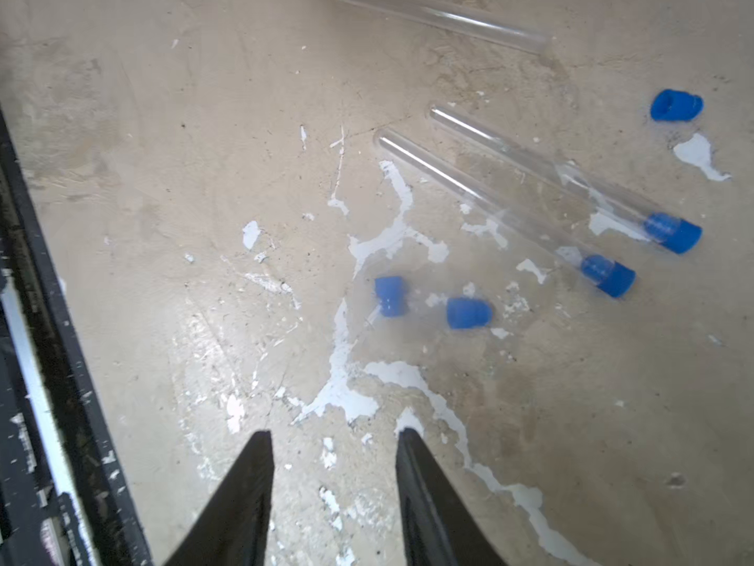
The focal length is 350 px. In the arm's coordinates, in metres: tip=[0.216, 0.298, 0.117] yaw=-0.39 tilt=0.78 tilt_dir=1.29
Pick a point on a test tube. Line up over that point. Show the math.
Test tube: pixel (606, 273)
Where the gripper would land: (355, 409)
Error right in the image ≈ 0.136 m
Error up in the image ≈ 0.067 m
Image right, in the arm's axes = (cos(yaw), sin(yaw)) = (cos(-0.39), sin(-0.39)) = (0.925, -0.380)
Image up, in the arm's axes = (-sin(yaw), cos(yaw)) = (0.380, 0.925)
Move = error right × image right + error up × image up = 0.136 × (0.925, -0.380) + 0.067 × (0.380, 0.925) = (0.151, 0.010) m
Target = tip + move = (0.216, 0.298) + (0.151, 0.010) = (0.367, 0.308) m
Distance to move = √(0.151² + 0.010²) = 0.151 m
Lined up to begin with (within 0.02 m)? 0.151 ≥ 0.02, so no
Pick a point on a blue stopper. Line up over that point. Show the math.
Blue stopper: pixel (677, 104)
Where the gripper would land: (355, 409)
Error right in the image ≈ 0.190 m
Error up in the image ≈ 0.158 m
Image right, in the arm's axes = (cos(yaw), sin(yaw)) = (cos(-0.39), sin(-0.39)) = (0.925, -0.380)
Image up, in the arm's axes = (-sin(yaw), cos(yaw)) = (0.380, 0.925)
Move = error right × image right + error up × image up = 0.190 × (0.925, -0.380) + 0.158 × (0.380, 0.925) = (0.236, 0.074) m
Target = tip + move = (0.216, 0.298) + (0.236, 0.074) = (0.452, 0.372) m
Distance to move = √(0.236² + 0.074²) = 0.247 m
Lined up to begin with (within 0.02 m)? 0.247 ≥ 0.02, so no
